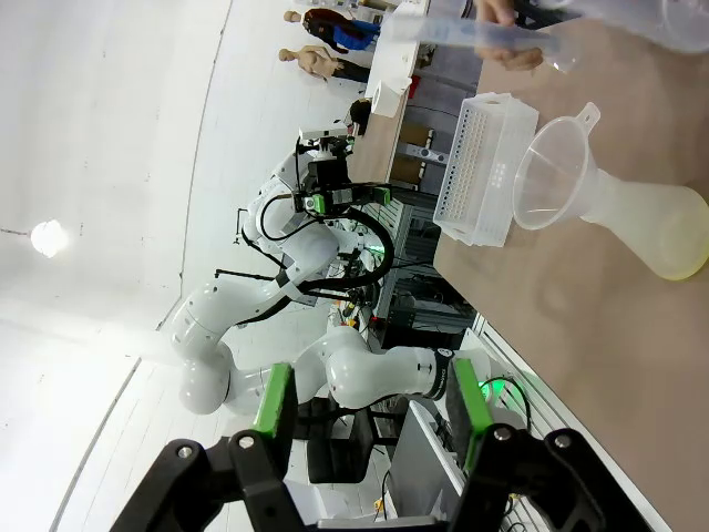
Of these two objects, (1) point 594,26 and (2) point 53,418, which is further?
(2) point 53,418

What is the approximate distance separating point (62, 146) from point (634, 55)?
5.90m

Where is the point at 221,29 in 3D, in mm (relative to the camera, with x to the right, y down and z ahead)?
(-1706, -3075, 4221)

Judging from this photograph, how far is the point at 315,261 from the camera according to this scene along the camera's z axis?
768 millimetres

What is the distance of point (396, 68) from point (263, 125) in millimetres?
3243

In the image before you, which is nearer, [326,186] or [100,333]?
[326,186]

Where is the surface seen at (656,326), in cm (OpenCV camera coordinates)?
(34.0, 6.1, 36.1)

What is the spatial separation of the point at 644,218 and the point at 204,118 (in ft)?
16.73

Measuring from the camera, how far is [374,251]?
6.516 ft

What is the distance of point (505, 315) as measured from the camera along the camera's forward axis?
2.212 ft

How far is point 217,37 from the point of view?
4245 millimetres

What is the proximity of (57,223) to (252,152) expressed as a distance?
2.75 m

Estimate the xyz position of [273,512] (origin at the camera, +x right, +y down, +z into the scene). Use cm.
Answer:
(-1.9, 5.4, 7.7)

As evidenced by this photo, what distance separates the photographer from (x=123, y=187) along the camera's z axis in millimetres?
4531

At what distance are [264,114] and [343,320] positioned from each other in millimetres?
3365

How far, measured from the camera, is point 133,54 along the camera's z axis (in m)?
4.06

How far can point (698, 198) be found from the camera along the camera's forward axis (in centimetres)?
31.6

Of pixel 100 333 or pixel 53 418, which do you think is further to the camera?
pixel 100 333

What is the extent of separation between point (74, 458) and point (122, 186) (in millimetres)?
3537

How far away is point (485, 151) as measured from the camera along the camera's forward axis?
825mm

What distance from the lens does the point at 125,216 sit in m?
4.63

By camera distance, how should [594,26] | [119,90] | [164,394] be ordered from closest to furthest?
[594,26], [164,394], [119,90]

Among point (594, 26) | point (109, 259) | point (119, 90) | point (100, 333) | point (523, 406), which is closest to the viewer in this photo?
point (594, 26)
